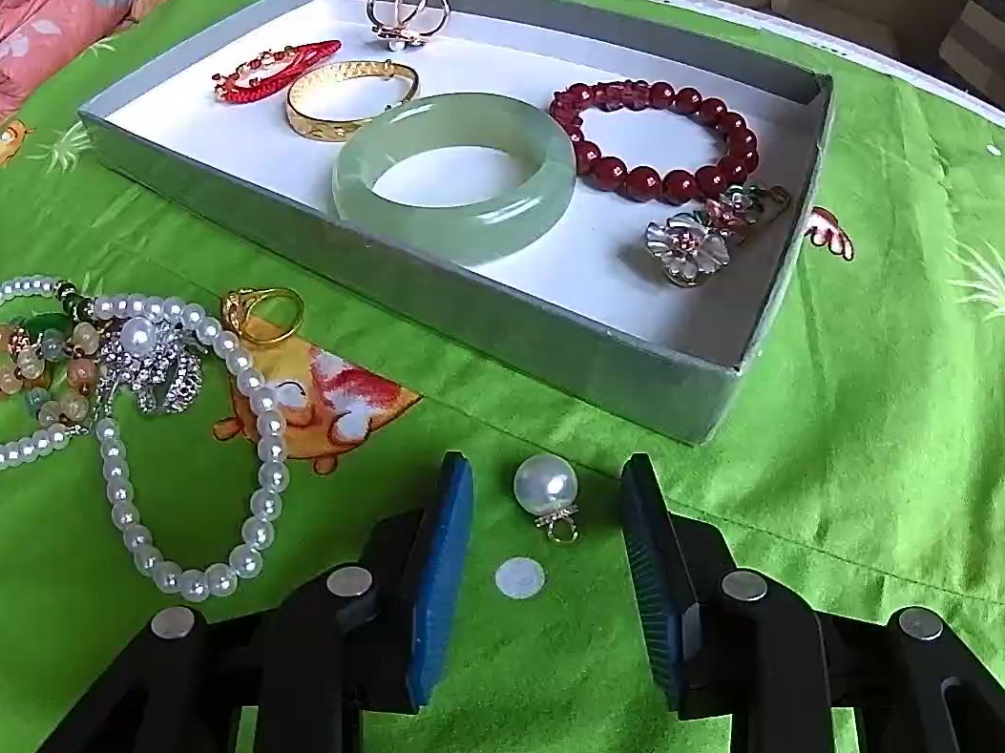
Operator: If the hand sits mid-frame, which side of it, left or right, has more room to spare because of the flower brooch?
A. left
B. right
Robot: A
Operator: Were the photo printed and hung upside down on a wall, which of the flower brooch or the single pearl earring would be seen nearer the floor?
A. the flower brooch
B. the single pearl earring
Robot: A
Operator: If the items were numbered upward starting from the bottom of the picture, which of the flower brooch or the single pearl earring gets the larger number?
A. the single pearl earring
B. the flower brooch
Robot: B
